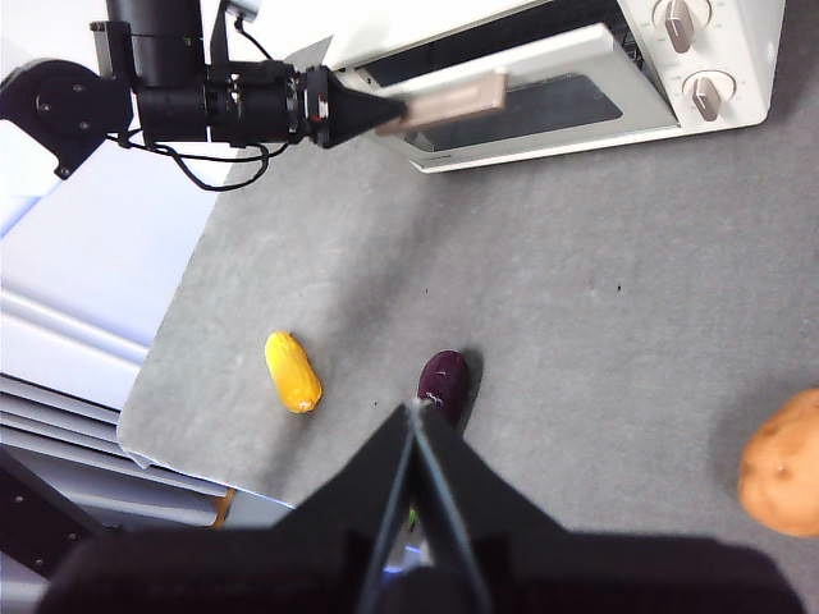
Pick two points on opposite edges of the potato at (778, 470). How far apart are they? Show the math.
Real span ≈ 7.1 cm
Opposite edges: (778, 411), (778, 531)
Apparent span = 531 − 411 = 120 px
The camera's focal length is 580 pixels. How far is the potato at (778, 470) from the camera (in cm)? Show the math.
Distance from the camera = focal length × real span ÷ apparent span = 580 × 7.1 ÷ 120 = 34.3 cm
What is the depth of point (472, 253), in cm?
62.6
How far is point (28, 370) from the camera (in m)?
1.44
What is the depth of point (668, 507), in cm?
41.3
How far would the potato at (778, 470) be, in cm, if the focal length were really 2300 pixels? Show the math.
Distance from the camera = focal length × real span ÷ apparent span = 2300 × 7.1 ÷ 120 = 136.1 cm
